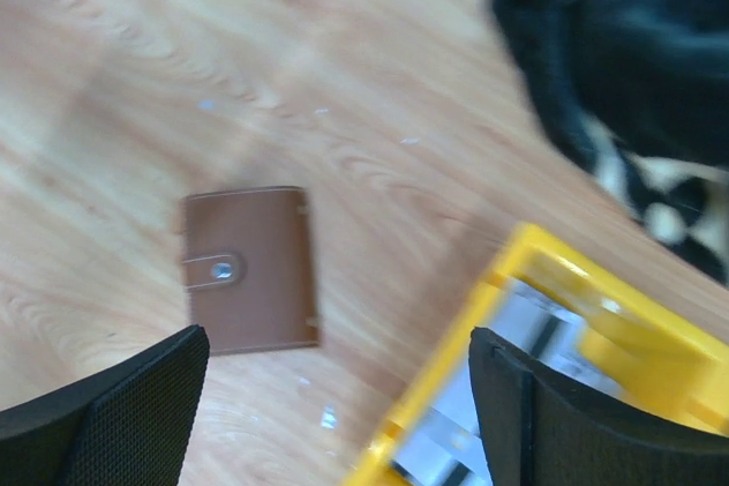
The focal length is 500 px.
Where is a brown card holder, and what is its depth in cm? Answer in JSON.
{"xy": [248, 237], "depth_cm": 31.2}
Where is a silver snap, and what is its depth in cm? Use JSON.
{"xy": [220, 271], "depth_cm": 30.7}
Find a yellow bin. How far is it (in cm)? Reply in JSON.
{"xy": [686, 378], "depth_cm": 24.5}
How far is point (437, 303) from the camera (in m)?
0.32
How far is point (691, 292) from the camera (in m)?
0.31
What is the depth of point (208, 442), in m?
0.32
